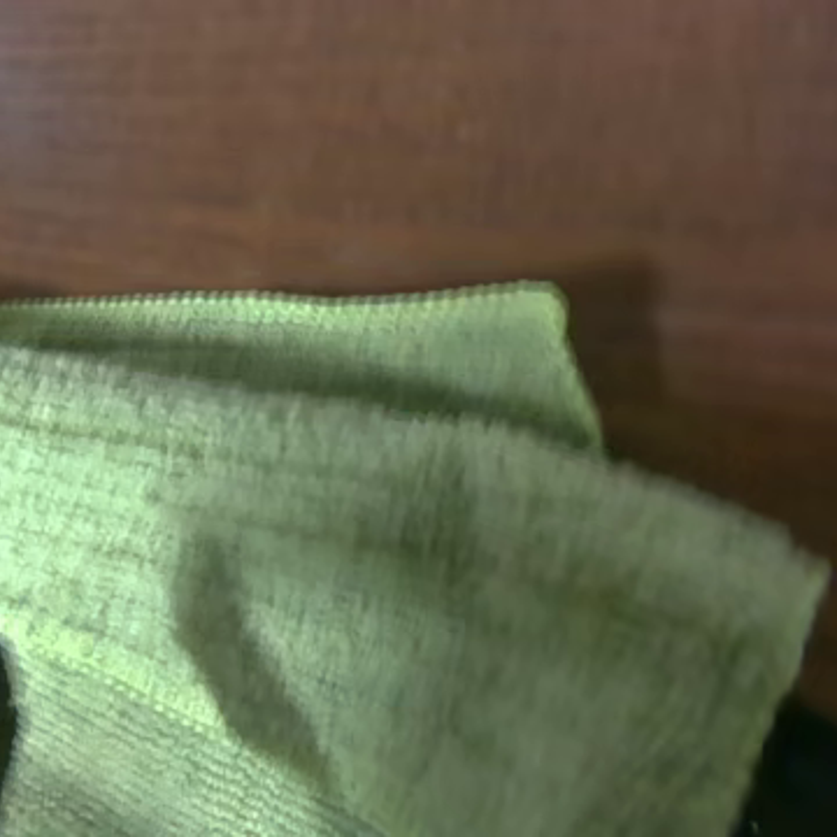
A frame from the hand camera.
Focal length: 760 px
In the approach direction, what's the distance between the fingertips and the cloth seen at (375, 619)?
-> 0.8 centimeters
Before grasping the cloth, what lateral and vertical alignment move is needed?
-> right 0.9 centimeters, up 0.5 centimeters
